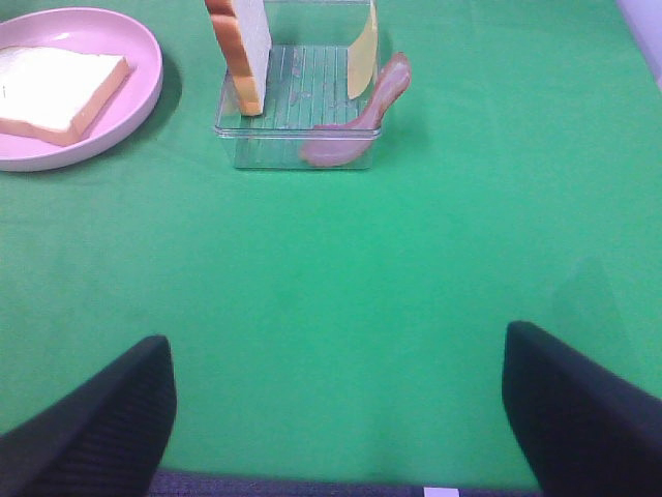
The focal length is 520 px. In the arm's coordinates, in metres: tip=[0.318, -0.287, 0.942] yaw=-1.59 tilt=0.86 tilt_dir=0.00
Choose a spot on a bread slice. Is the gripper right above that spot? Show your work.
Bread slice: pixel (54, 88)
Going straight down, the gripper lands at: (328, 455)
Error right in the image ≈ -0.239 m
Error up in the image ≈ 0.298 m
Image right, in the arm's axes = (cos(yaw), sin(yaw)) = (cos(-1.59), sin(-1.59)) = (-0.019, -1.000)
Image up, in the arm's axes = (-sin(yaw), cos(yaw)) = (1.000, -0.019)
Move = error right * image right + error up * image up = -0.239 * (-0.019, -1.000) + 0.298 * (1.000, -0.019) = (0.303, 0.233) m
Goal = tip + move = (0.318, -0.287) + (0.303, 0.233) = (0.621, -0.054) m
Length of the move = sqrt(0.303^2 + 0.233^2) = 0.382 m
Lined up (within 0.02 m)? 0.382 >= 0.02, so no
